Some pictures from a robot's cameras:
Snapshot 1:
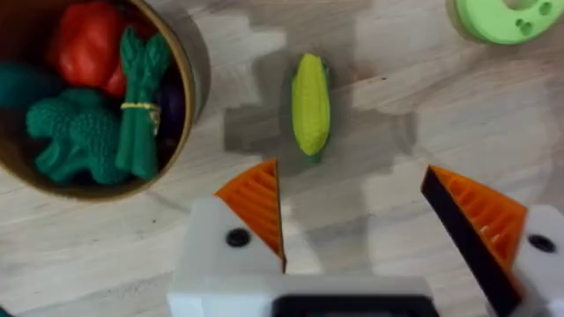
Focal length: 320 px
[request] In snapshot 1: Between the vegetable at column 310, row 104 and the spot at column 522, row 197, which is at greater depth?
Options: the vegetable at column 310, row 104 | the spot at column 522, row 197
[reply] the spot at column 522, row 197
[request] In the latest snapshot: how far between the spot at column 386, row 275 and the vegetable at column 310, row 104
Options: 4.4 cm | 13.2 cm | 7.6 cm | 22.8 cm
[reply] 22.8 cm
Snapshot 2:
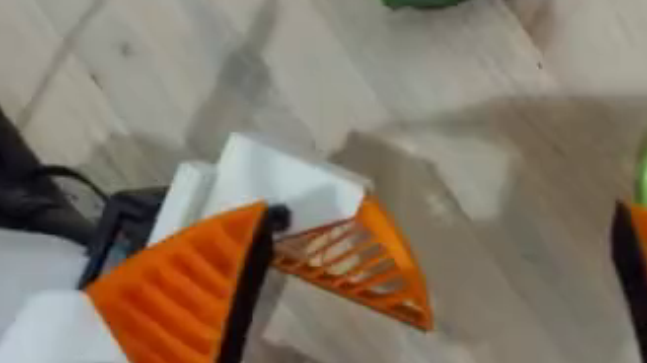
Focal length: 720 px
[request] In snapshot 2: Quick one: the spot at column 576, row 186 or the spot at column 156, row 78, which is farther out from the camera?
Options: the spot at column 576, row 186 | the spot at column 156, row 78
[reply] the spot at column 156, row 78
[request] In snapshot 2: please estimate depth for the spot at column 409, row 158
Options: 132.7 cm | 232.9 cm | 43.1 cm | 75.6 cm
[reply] 43.1 cm
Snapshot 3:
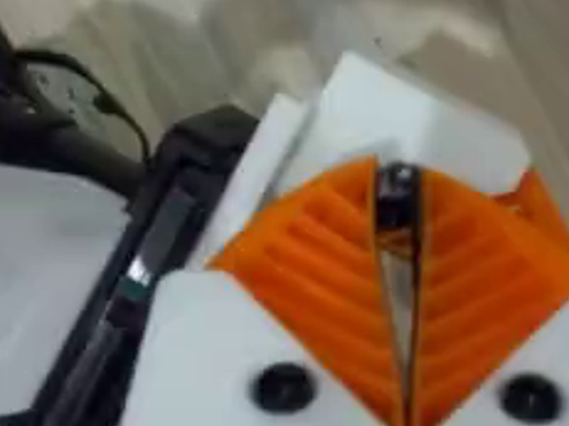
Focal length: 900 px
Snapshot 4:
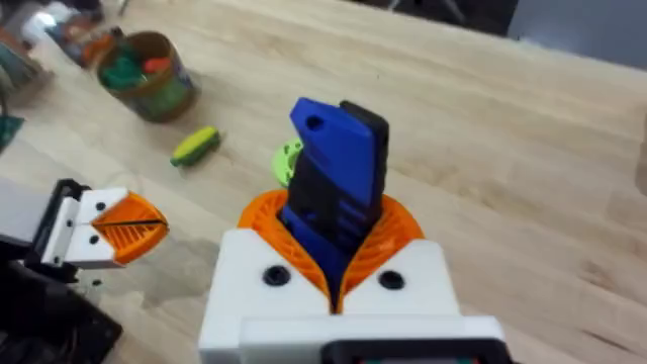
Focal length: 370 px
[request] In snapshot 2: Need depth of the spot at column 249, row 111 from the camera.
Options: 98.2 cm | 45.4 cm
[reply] 45.4 cm
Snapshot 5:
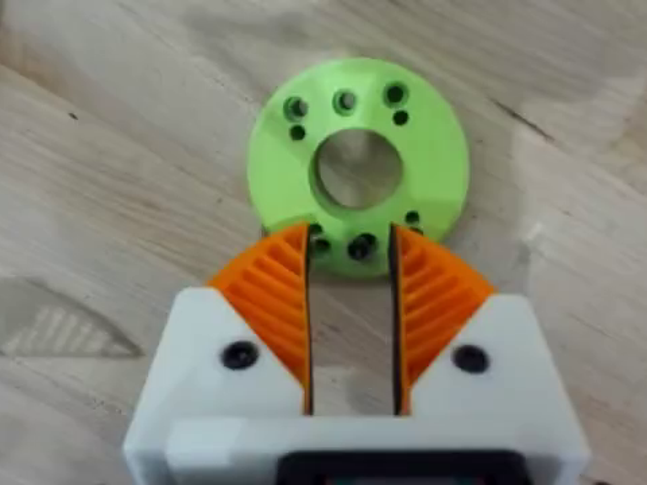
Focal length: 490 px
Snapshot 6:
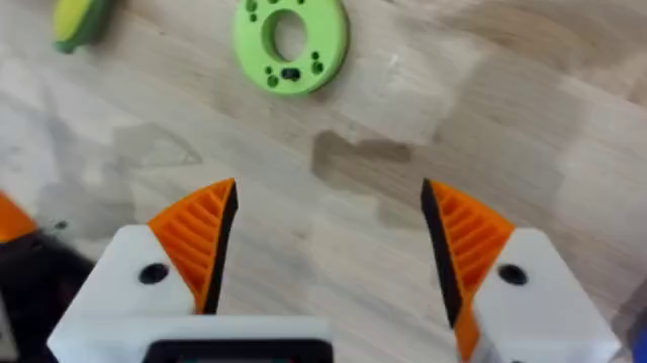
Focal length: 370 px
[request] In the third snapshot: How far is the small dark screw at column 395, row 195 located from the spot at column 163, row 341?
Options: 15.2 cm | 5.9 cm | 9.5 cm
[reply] 5.9 cm
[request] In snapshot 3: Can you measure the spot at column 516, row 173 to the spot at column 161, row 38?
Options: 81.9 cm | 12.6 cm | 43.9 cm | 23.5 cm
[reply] 23.5 cm
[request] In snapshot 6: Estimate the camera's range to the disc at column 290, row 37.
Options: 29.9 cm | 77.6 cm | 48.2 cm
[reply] 29.9 cm
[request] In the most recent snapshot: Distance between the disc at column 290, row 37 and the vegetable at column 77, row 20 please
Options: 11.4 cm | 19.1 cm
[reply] 19.1 cm
